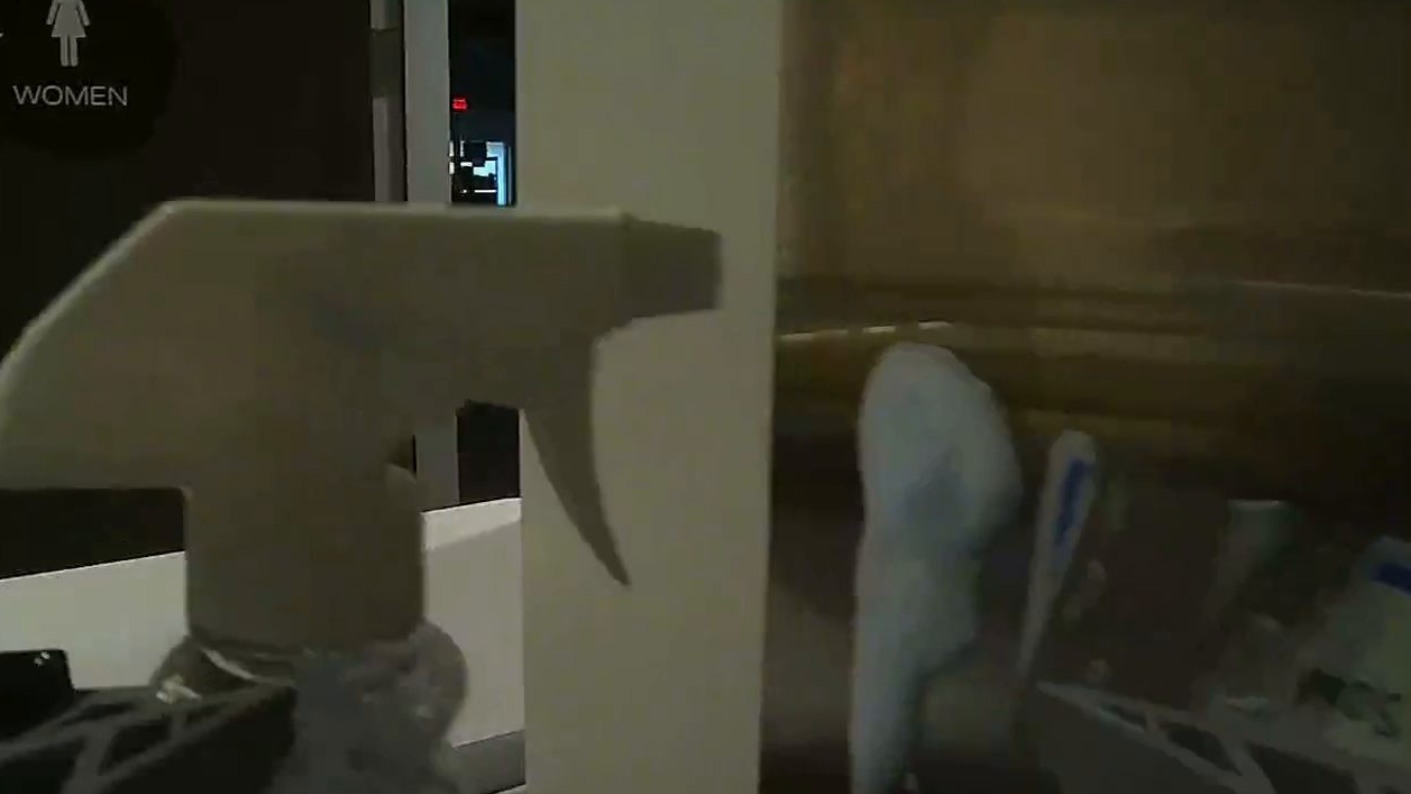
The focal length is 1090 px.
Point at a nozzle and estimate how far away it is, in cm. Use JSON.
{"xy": [337, 332], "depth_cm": 15.0}
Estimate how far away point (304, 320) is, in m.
0.149
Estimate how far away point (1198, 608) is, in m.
0.147
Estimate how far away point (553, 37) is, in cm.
45.3
